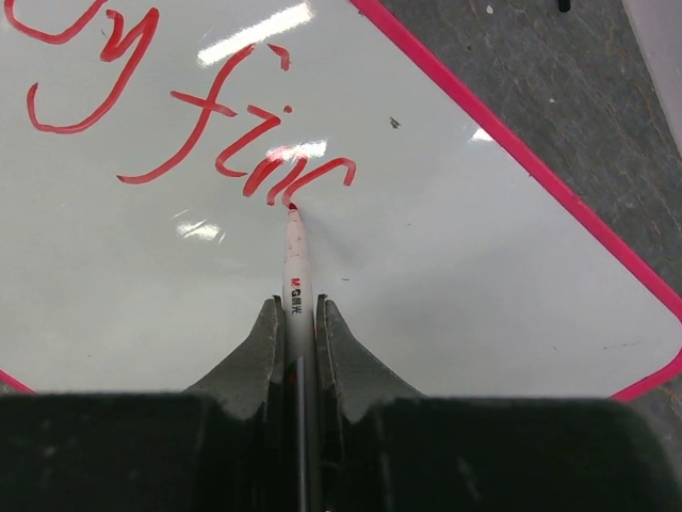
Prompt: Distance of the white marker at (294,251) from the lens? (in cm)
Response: 15.3

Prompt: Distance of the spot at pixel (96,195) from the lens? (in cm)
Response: 19.2

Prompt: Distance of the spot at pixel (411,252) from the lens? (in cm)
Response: 18.8

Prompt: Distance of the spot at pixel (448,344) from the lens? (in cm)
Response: 20.8

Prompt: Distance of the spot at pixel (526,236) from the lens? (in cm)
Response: 18.0

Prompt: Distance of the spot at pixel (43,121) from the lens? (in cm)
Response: 17.8

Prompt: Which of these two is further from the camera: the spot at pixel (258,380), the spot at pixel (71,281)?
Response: spot at pixel (71,281)

